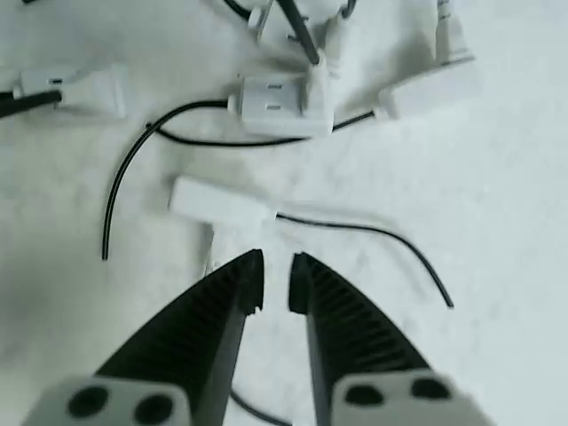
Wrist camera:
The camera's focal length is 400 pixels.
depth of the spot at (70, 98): 0.204 m
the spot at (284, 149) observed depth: 0.232 m
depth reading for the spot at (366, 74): 0.228 m
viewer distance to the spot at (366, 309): 0.106 m
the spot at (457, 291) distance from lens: 0.256 m
